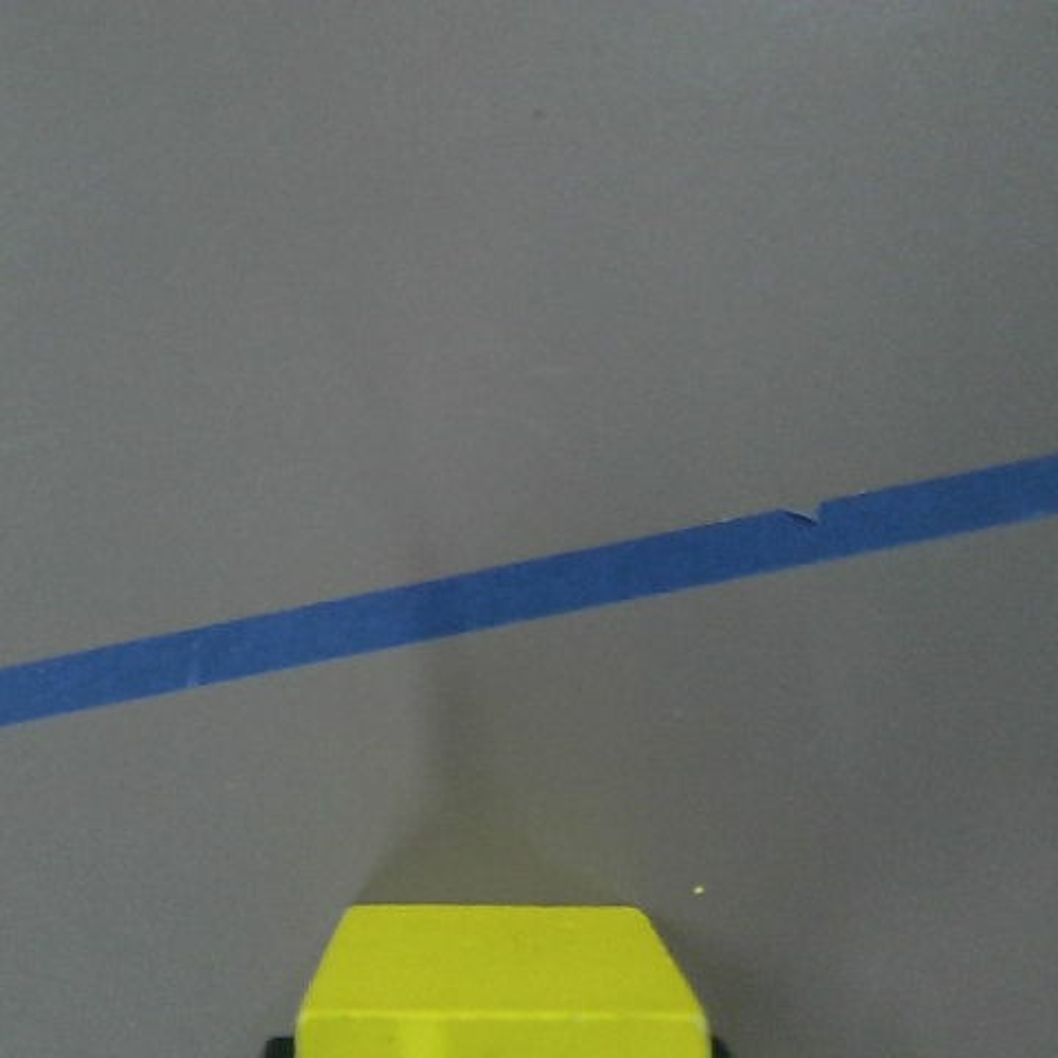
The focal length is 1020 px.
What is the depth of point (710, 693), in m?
0.17
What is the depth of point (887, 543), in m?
0.17
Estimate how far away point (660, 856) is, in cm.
17.2
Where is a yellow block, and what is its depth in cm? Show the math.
Pixel: (415, 979)
Endpoints: (314, 980), (684, 980)
Span in the image = 684 - 314 = 370 px
Real span ≈ 5.0 cm
Distance = focal length × real span / span in the image = 1020 × 5.0 / 370 = 13.8 cm
